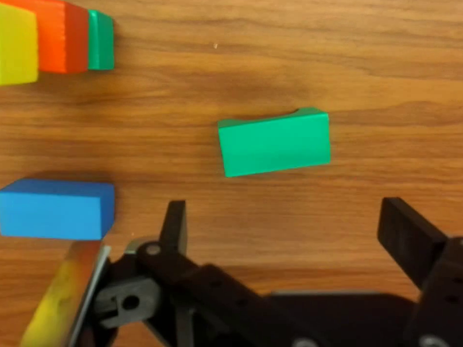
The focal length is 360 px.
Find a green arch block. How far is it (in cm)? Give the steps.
Location: (276, 146)
Opposite edges: (221, 149), (329, 134)
Apparent size = sqrt((329 - 221)^2 + (149 - 134)^2) = 109 px
Physical size: about 6.1 cm
Distance from the camera = focal length * physical size / apparent size = 360 * 6.1 / 109 = 20.1 cm
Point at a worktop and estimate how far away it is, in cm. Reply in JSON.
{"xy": [424, 158], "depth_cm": 24.1}
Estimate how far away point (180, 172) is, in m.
0.242
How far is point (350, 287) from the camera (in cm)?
27.1
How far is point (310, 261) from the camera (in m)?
0.264
